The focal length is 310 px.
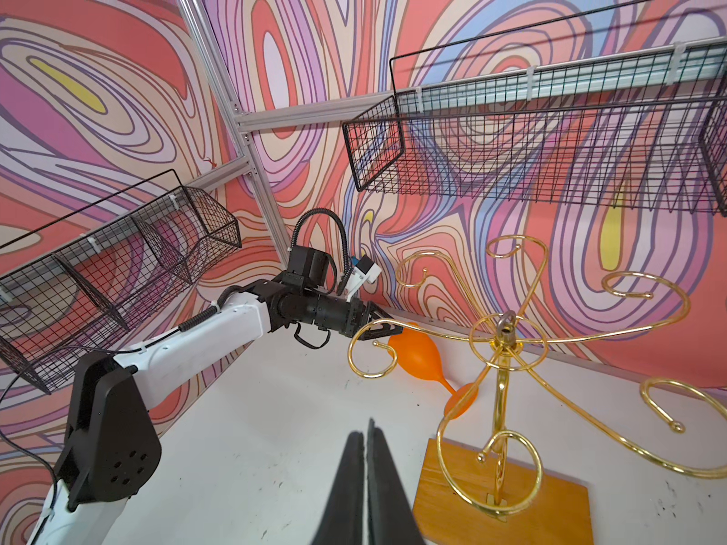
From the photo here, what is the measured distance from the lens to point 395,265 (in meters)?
0.747

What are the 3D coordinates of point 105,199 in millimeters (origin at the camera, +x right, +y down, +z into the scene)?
(-459, -121, 542)

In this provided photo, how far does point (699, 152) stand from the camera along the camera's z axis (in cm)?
37.5

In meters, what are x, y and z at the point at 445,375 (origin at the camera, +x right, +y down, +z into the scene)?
(0.164, 0.193, 0.614)

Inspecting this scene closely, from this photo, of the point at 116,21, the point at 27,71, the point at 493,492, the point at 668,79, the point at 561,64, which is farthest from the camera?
the point at 116,21

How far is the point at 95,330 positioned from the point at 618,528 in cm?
88.0

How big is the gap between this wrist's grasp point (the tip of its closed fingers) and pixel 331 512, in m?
0.033

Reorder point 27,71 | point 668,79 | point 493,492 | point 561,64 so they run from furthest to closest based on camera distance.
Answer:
point 27,71
point 493,492
point 561,64
point 668,79

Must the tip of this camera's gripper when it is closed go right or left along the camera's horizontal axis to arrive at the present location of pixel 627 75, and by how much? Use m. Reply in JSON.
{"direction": "right", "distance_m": 0.294}

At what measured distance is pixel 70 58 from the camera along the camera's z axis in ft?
1.614

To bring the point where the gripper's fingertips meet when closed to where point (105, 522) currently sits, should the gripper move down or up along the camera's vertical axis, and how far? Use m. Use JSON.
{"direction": "down", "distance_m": 0.207}

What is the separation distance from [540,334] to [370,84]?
56.7 centimetres

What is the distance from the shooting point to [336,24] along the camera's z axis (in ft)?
1.700

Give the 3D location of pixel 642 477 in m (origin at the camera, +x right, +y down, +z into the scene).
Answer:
(0.387, 0.265, 0.423)

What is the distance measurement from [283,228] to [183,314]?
1.074ft

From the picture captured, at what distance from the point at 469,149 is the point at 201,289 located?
2.149ft

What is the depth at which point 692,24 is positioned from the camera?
0.329 metres

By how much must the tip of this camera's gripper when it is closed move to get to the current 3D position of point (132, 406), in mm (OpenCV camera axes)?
(-249, 84, 233)

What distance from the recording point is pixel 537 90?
0.387m

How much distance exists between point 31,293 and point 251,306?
0.360 metres

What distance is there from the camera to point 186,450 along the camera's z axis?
0.609 metres

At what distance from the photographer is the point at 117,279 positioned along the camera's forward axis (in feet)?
1.946

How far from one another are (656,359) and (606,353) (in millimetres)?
68

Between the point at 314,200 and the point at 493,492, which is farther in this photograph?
the point at 314,200

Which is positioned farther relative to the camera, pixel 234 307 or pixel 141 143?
pixel 141 143

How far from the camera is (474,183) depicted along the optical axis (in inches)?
21.40

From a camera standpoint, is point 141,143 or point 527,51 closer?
point 527,51
